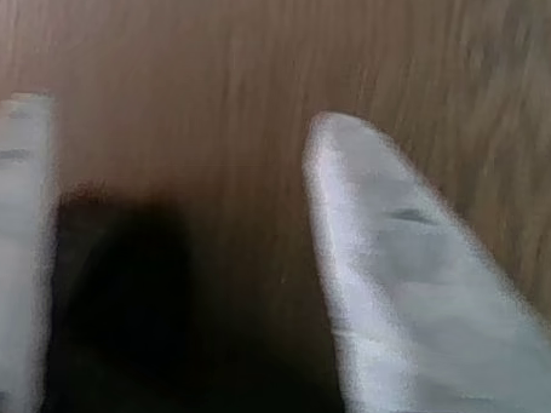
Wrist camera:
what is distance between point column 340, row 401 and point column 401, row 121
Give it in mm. 215
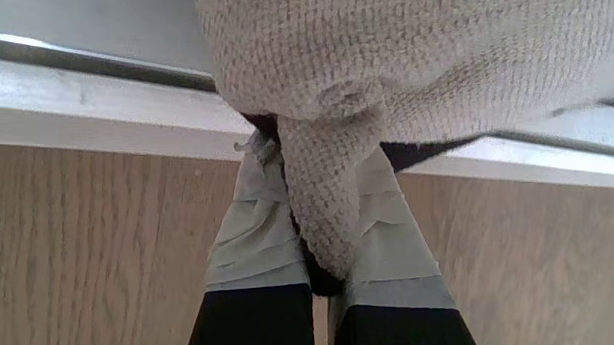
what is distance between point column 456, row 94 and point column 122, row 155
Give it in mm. 205
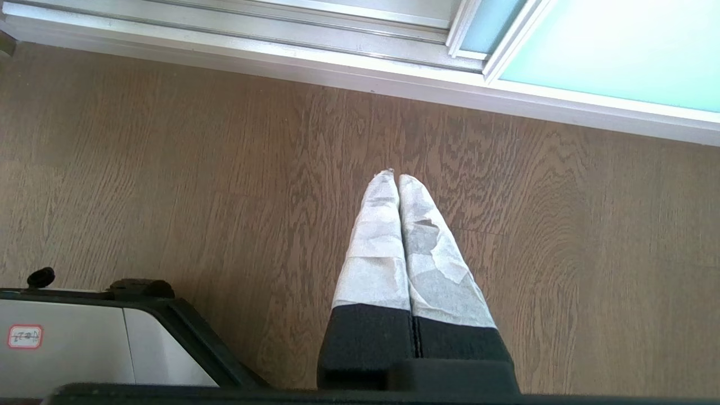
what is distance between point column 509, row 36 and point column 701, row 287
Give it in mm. 555
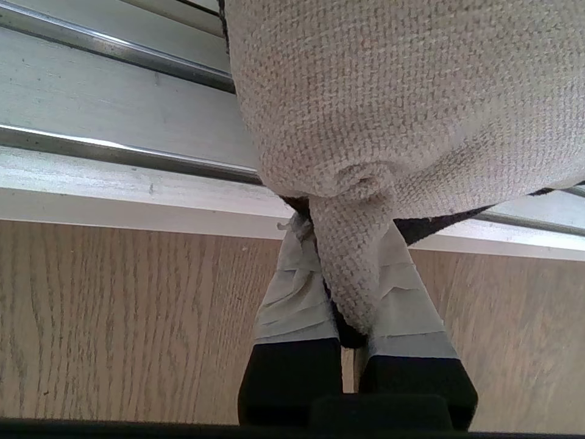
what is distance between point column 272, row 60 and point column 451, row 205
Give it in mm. 70
